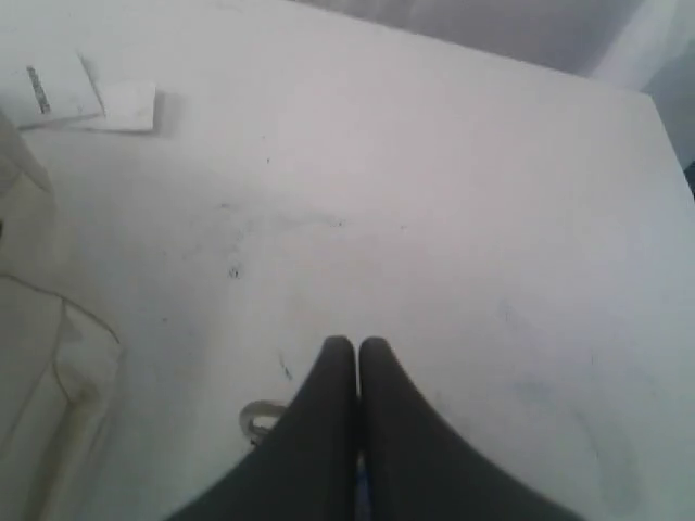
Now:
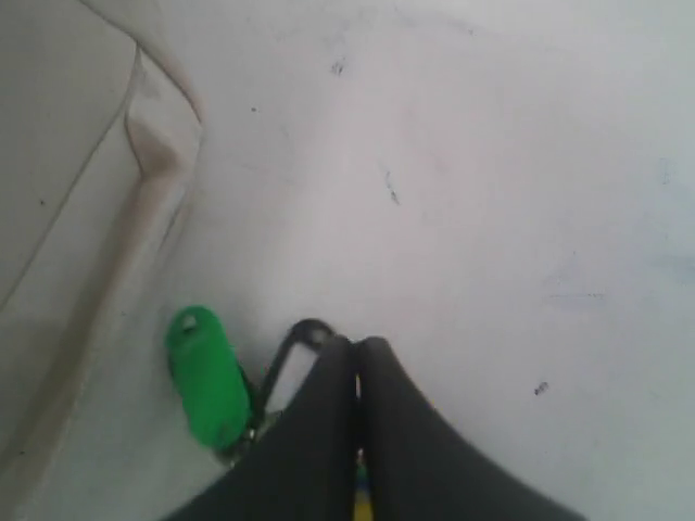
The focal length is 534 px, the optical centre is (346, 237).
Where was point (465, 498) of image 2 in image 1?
on the gripper
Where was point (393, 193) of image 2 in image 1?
[286, 370]
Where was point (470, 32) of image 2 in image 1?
[340, 223]
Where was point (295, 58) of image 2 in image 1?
[199, 270]
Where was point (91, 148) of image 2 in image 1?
[28, 394]
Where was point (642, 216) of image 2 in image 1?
[494, 353]
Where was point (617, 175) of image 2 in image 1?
[470, 321]
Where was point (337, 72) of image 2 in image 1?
[234, 275]
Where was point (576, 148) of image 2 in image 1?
[434, 304]
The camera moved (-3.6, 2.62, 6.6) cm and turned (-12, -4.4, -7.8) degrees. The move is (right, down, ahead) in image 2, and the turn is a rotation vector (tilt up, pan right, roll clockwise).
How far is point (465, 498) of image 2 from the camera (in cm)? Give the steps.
Same point in image 1: it moves with the camera, so can't triangulate
Depth by eye ≈ 6.1 cm
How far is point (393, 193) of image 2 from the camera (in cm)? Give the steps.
Same point in image 1: (286, 370)
Lens distortion: small
Without the rotation = (286, 370) rotated by (12, 4.4, 7.8) degrees = (319, 249)
Shift in x = 319 - 393 = -74 px
Pixels from centre = 319 - 346 = -27 px
Depth = (focal length * move right - pixels from centre * move ahead) / shift = (534 * (-3.6) - (-27) * 6.6) / (-74) = (-1922.4 - (-178.2)) / (-74) = -1744.2 / (-74) = 23.6 cm
